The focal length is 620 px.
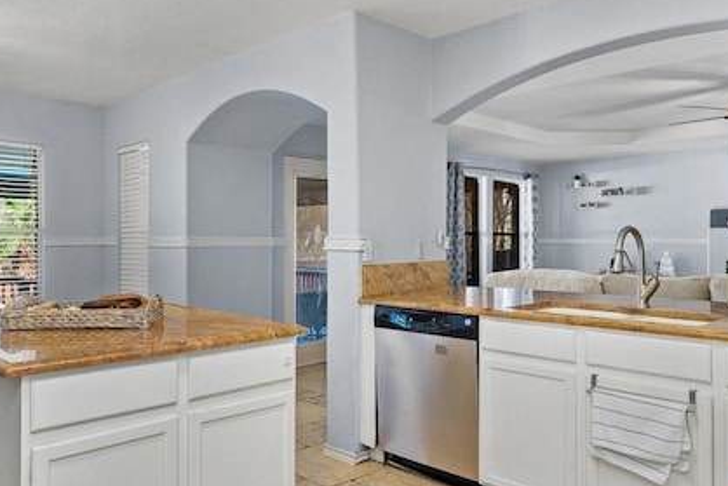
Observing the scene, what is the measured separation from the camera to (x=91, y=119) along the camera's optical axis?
561cm

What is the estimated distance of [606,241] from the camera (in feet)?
31.3

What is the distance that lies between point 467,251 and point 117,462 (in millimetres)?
7492

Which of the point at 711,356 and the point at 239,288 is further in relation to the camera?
the point at 239,288

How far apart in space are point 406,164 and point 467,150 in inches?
189

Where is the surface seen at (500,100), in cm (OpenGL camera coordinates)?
(129, 136, -609)

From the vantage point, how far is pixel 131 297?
2321 mm

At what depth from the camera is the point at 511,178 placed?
9617 millimetres

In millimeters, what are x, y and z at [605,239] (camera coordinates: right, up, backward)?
(3533, 50, -9572)

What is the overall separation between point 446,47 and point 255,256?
2.36 meters

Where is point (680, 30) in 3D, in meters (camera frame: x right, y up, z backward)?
(1.46, 0.99, -3.05)

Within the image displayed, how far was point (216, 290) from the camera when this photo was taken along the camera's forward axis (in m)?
4.93

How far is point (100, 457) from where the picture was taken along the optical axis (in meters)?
1.70

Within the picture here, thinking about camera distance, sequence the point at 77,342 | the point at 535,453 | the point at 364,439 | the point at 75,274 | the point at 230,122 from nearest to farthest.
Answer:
the point at 77,342 < the point at 535,453 < the point at 364,439 < the point at 230,122 < the point at 75,274

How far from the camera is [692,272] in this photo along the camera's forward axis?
8.90 metres

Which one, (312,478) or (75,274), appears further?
(75,274)

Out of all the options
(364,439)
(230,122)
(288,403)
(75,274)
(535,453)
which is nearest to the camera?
(288,403)

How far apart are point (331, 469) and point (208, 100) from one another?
106 inches

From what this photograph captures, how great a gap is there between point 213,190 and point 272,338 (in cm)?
297

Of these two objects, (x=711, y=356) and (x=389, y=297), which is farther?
(x=389, y=297)

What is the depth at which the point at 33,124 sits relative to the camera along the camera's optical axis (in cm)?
522

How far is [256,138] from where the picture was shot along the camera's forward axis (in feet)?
16.3

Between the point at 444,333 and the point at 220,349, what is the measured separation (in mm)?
1439
